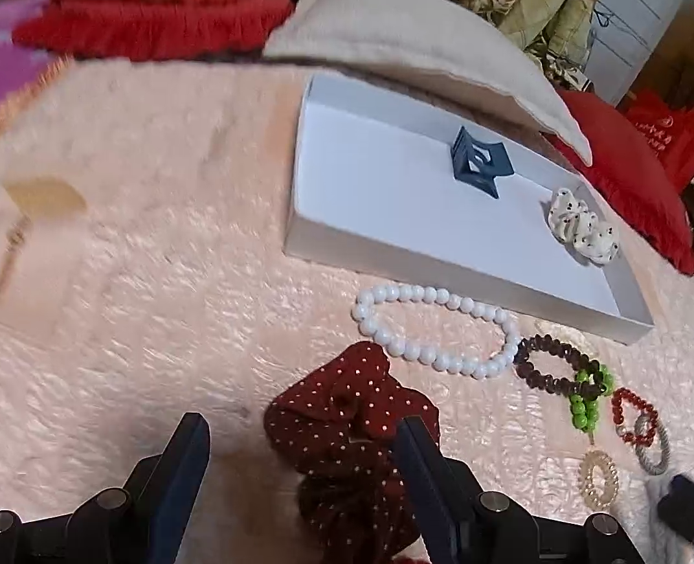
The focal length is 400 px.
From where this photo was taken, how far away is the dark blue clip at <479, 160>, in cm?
34.5 cm
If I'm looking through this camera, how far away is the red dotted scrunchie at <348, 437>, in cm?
15.0 cm
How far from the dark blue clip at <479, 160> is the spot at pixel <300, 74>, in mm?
202 mm
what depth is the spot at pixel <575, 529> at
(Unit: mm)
66 mm
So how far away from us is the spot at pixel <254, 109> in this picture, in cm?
31.8 cm
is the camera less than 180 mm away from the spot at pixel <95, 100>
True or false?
false
